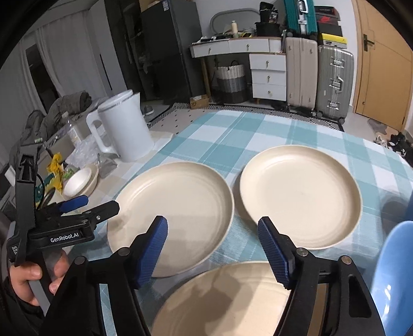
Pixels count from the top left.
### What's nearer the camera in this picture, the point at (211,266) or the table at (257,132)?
The closer one is the point at (211,266).

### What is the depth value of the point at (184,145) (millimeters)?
That's 392 mm.

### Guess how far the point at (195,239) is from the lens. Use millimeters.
It's roughly 205 mm from the lens.

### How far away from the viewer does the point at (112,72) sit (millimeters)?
That's 2552 mm.

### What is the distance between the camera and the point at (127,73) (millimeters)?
Somewhere near 2519 mm.

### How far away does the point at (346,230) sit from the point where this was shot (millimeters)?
Approximately 160 mm.

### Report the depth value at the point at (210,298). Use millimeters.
Looks like 143 mm.

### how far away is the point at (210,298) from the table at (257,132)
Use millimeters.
Estimated: 367 mm.

